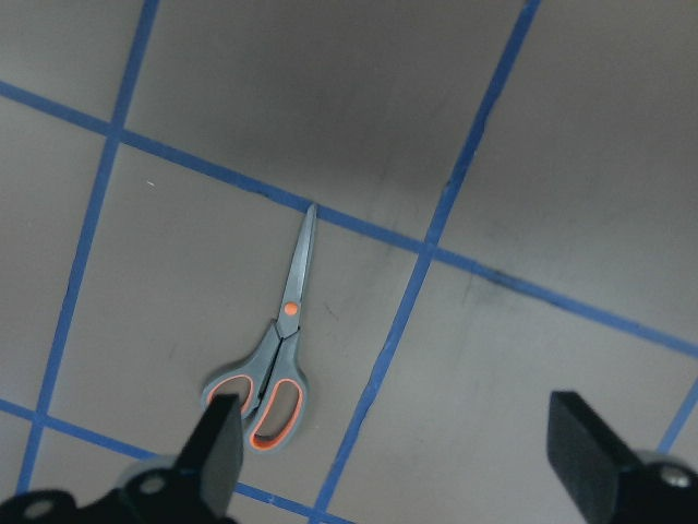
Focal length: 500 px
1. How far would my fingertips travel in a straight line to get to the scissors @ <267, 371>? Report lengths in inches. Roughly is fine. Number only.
10
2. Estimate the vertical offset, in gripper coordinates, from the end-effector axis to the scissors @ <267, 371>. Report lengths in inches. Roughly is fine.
2 down
